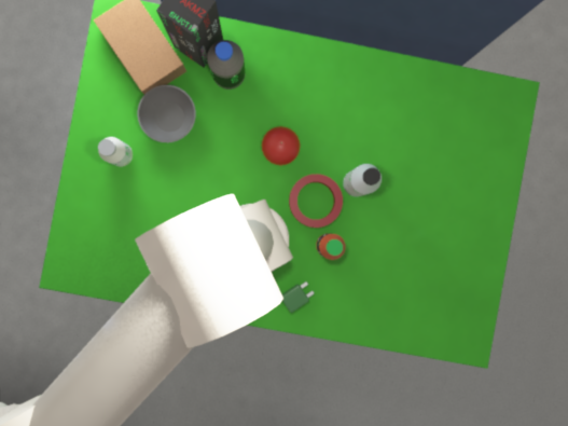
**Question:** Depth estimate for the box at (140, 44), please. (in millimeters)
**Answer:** 1113

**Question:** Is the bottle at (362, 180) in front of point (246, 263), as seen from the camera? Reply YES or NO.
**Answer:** NO

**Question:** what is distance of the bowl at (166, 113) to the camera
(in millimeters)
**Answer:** 1161

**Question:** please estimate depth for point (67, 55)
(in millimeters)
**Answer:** 2091

